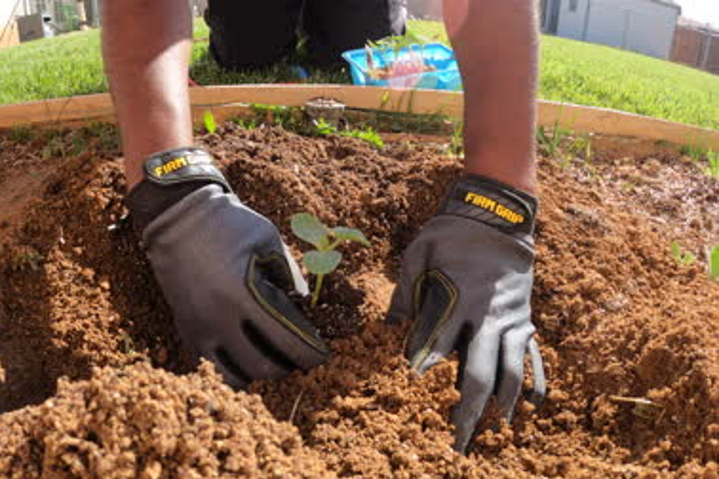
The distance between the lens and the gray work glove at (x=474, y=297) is 763 millimeters.
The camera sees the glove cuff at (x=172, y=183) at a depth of 811 millimeters.
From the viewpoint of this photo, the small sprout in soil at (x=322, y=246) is 791 millimeters away.
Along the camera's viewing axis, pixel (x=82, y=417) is 590 millimeters out.
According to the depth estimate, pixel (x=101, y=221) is 865 millimeters from the camera.
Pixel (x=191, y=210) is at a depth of 803 millimeters.
